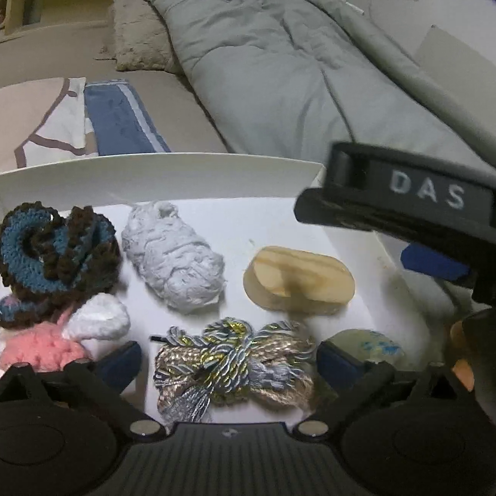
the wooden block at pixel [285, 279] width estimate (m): 0.048
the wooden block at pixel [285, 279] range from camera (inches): 7.9
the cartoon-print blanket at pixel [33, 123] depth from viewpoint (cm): 24.4
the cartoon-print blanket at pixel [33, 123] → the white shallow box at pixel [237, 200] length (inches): 10.6
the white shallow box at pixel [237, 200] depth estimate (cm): 26.5
